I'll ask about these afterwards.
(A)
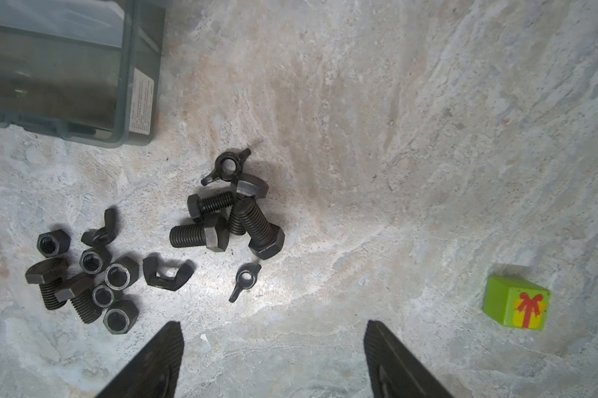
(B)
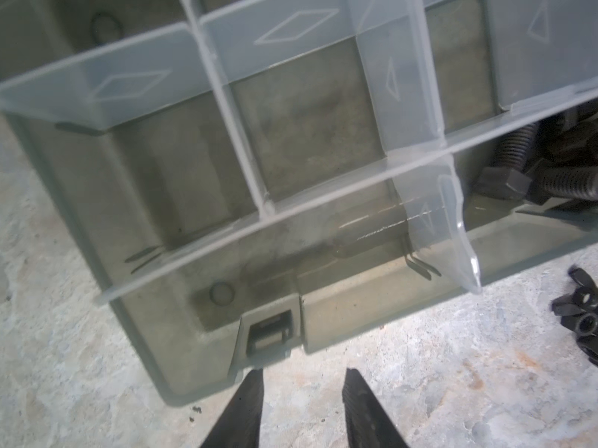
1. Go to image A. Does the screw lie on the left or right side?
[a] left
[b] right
[a]
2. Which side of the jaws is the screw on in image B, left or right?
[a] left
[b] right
[b]
